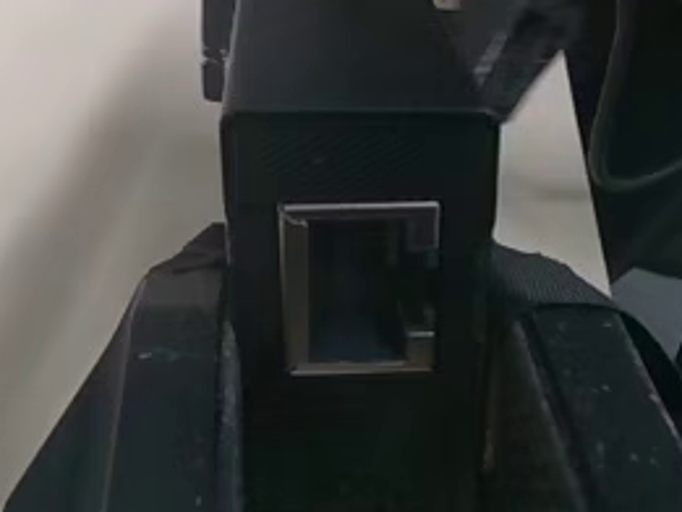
How far back from the lens is pixel (74, 270)? [centimetres] Answer: It's roughly 24.7 centimetres from the lens.
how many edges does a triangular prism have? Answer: A triangular prism has nine edges.
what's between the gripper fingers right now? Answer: A black boxy part with a square metal-framed opening is between them.
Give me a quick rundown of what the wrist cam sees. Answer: A black boxy part sits upright in the middle, with a square metal-rimmed opening that looks like a network port. Dark, scuffed gripper fingers come in from the bottom on both sides. Behind it is a plain pale surface, with more dark parts at the upper right.
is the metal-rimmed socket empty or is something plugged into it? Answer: It's empty, with nothing plugged in.
